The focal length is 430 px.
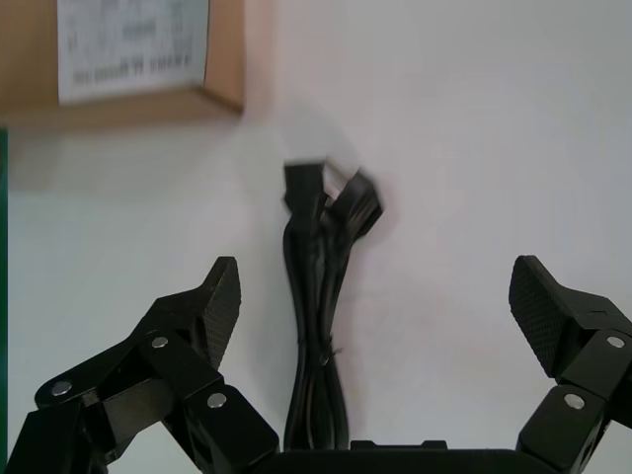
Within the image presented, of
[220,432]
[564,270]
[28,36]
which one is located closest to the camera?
[220,432]

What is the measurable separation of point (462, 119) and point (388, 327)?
0.134 metres

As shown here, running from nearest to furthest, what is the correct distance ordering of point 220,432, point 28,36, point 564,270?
point 220,432
point 564,270
point 28,36

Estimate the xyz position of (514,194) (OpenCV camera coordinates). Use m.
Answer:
(0.116, -0.025, 0.242)

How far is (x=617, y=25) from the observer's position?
8.87 inches

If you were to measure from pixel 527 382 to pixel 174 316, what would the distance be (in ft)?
0.692

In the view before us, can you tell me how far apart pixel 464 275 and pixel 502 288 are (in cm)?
2.3

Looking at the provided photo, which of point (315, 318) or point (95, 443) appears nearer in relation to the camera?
point (95, 443)

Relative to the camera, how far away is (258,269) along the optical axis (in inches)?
11.68

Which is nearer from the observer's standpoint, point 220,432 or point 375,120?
point 220,432

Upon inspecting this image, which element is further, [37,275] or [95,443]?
[37,275]

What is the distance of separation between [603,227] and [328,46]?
0.200 metres

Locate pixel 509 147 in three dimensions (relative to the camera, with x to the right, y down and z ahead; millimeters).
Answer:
(113, -52, 243)

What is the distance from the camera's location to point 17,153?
1.206ft

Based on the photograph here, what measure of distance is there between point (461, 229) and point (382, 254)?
0.050 m

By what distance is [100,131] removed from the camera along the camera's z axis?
34.0cm

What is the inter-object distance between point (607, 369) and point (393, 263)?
0.580 feet

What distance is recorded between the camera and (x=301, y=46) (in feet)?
0.936

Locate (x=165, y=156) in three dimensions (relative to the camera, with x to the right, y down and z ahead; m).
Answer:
(-0.108, -0.058, 0.321)

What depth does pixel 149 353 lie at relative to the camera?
104 mm

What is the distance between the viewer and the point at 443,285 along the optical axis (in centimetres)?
25.3

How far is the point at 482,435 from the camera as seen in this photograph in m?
0.248

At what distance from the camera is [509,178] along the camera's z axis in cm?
24.3
